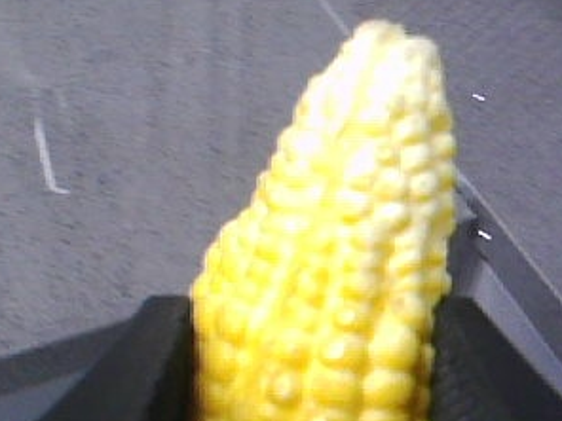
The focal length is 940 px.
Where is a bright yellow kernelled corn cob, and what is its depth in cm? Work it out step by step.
Position in the image: (319, 285)
Endpoints: (195, 316), (430, 324)
Span in the image = sqrt((430 - 195)^2 + (324 - 316)^2) = 235 px
True span ≈ 2.7 cm
Distance from the camera = focal length * true span / span in the image = 940 * 2.7 / 235 = 10.8 cm
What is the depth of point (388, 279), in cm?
10.5
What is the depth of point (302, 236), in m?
0.105
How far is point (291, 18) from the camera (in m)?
0.806
